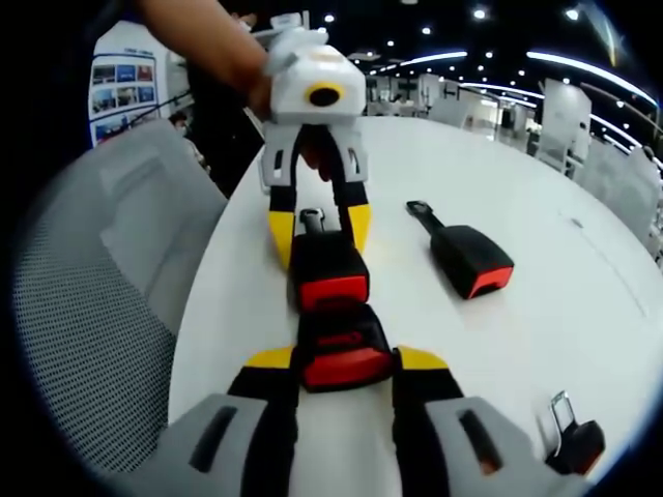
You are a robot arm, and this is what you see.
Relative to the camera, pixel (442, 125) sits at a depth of 104.6 centimetres.
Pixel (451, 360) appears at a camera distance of 11.4 centimetres.
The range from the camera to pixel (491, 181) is 34.6 centimetres.
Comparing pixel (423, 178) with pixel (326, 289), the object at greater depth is pixel (423, 178).
